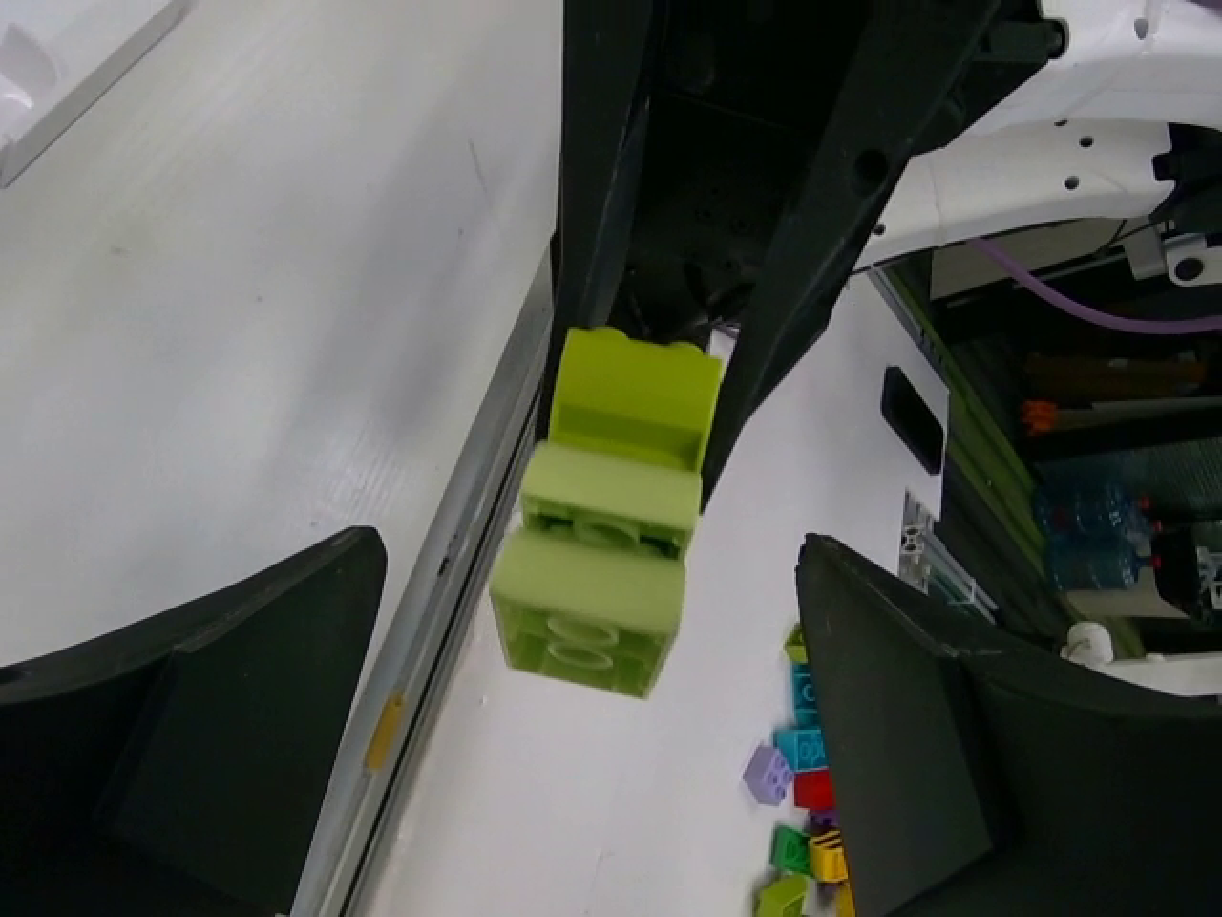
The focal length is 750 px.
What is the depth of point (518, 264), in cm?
50.2
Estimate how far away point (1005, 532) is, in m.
3.835
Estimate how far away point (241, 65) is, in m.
0.384
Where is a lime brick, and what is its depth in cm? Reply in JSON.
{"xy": [587, 616], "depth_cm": 12.5}
